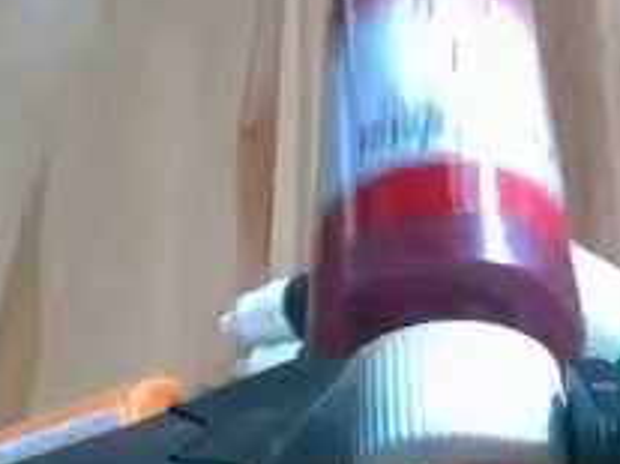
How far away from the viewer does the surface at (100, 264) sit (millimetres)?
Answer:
Around 337 millimetres.
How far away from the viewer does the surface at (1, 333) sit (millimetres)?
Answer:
Around 352 millimetres.
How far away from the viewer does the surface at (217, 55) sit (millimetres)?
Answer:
Around 344 millimetres.
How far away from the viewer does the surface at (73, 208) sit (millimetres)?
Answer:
Around 356 millimetres.
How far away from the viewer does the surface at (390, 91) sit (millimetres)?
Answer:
Around 129 millimetres.
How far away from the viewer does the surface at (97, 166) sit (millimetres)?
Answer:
Around 357 millimetres.
